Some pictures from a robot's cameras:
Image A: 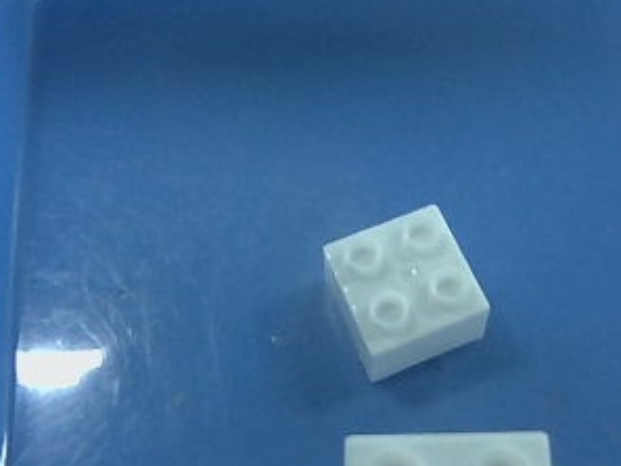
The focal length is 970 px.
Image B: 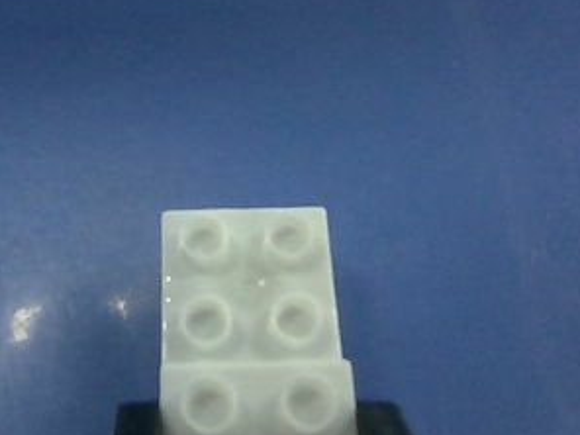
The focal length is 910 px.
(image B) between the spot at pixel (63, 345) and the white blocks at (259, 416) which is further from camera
The spot at pixel (63, 345)

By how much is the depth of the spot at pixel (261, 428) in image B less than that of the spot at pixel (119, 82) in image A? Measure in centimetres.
14.9 centimetres

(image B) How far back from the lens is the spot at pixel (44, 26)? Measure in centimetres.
About 21.7 centimetres

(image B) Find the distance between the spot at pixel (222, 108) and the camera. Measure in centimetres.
About 21.0 centimetres

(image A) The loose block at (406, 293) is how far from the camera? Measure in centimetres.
About 23.7 centimetres

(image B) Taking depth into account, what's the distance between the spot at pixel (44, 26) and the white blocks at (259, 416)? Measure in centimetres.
About 11.8 centimetres

